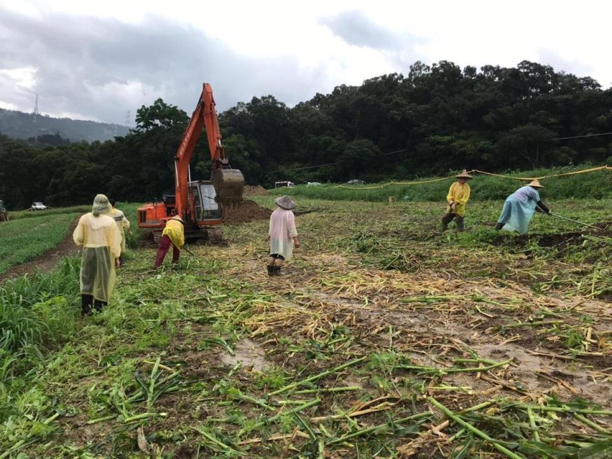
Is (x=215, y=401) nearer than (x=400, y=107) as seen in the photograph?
Yes

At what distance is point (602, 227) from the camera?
7.98 meters

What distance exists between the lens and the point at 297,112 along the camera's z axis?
2347 inches

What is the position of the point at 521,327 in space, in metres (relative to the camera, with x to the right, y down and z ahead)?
(2.15, 0.97, 4.17)

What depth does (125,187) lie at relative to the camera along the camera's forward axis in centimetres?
4878

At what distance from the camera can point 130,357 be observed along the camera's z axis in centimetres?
394

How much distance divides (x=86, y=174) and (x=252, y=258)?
4804 cm

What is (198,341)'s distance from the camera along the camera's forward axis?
14.0ft

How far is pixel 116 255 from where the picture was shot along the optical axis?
5.39 m

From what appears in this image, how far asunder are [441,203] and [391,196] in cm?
512

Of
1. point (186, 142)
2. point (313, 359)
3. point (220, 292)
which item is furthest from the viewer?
point (186, 142)

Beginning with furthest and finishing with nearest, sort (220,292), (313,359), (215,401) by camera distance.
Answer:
(220,292) > (313,359) > (215,401)

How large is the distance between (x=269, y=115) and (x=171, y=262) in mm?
51249

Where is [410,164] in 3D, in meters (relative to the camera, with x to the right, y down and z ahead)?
(11.73, -7.24, 46.91)

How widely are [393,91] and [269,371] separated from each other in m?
54.3

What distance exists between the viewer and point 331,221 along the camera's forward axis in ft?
48.4

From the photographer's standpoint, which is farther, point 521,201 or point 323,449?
point 521,201

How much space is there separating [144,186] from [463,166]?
3525 cm

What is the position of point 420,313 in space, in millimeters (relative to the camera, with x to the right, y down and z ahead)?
(1302, 961, 4773)

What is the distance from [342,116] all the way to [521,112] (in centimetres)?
2195

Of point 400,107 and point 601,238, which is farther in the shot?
point 400,107

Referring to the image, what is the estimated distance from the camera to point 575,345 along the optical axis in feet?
12.1

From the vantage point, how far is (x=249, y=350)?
13.4 ft
